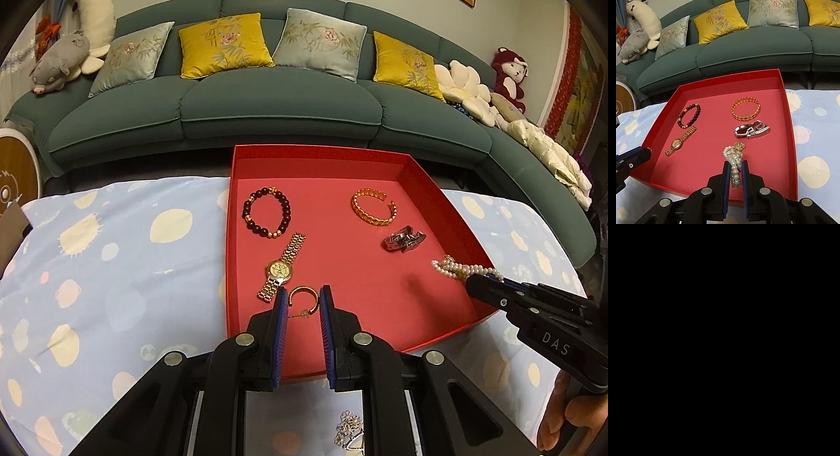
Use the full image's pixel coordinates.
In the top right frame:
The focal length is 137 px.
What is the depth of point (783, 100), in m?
0.211
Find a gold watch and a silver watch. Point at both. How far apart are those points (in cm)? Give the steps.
Gold watch: at (680, 141), depth ≈ 24.2 cm
Silver watch: at (752, 129), depth ≈ 21.2 cm
Gap across the image ≈ 13.1 cm
Depth gap = 24.2 − 21.2 = 3.0 cm
Distance = √(gap across the image² + depth gap²) = √(13.1² + 3.0²) = 13.4 cm
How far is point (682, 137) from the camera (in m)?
0.251
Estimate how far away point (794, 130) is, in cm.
20.2
